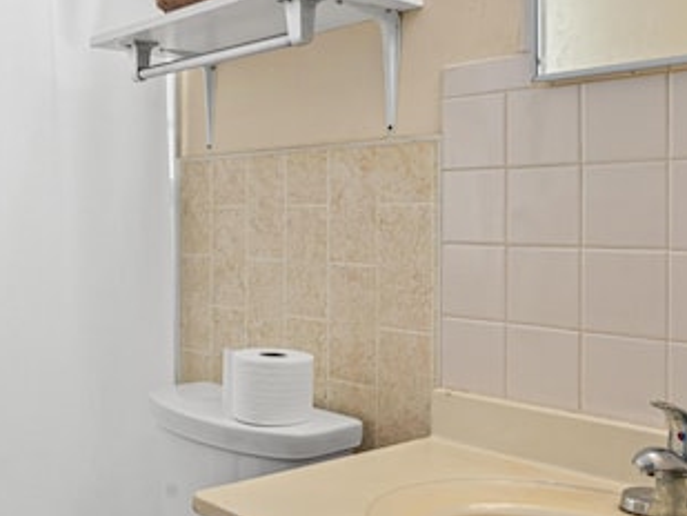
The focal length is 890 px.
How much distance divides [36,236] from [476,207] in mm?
835

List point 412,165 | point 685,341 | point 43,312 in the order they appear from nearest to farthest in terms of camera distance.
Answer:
1. point 685,341
2. point 412,165
3. point 43,312

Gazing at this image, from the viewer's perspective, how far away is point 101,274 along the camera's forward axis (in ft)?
5.65

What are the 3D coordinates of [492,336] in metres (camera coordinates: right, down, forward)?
(0.21, 0.11, 1.28)

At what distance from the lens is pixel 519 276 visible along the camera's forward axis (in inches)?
49.0

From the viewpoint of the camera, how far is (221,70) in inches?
67.6

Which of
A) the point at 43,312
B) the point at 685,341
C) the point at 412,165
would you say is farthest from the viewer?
the point at 43,312

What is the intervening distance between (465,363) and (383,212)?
0.91 ft

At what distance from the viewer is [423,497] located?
1.06 m

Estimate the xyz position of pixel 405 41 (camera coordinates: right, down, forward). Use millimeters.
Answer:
(94, -337, 1397)

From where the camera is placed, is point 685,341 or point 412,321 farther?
point 412,321

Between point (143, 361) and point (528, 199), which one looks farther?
point (143, 361)

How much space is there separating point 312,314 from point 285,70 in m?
0.44

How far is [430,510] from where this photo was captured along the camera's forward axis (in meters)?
1.02

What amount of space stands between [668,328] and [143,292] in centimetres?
105

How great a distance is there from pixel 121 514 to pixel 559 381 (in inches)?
38.6

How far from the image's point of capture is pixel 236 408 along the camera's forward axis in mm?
1389

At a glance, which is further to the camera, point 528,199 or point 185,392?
point 185,392

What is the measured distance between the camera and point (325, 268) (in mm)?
1519

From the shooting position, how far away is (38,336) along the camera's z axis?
163cm

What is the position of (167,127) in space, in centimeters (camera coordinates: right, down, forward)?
(-37, -27, 182)

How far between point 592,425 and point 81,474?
101 cm

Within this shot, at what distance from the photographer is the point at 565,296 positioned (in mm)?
1194
